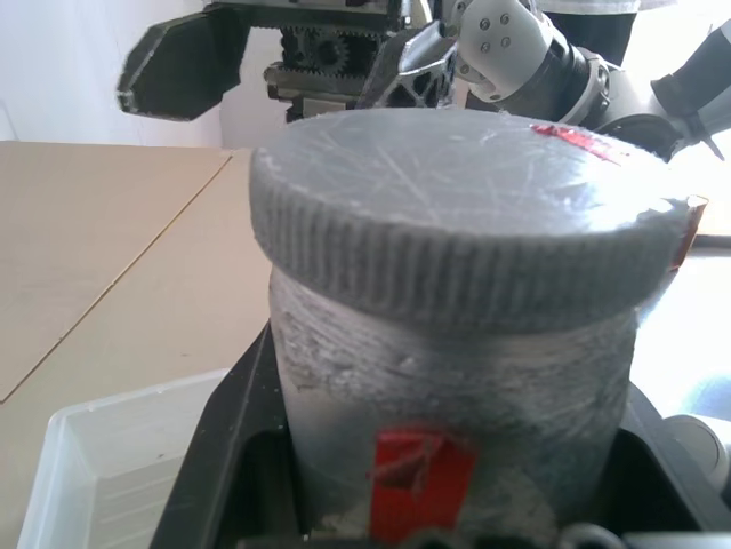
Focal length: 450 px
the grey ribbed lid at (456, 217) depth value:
2.0 in.
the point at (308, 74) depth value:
6.2 in.
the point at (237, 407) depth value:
2.5 in.
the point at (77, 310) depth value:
14.1 in.
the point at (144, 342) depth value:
13.0 in.
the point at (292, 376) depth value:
2.4 in.
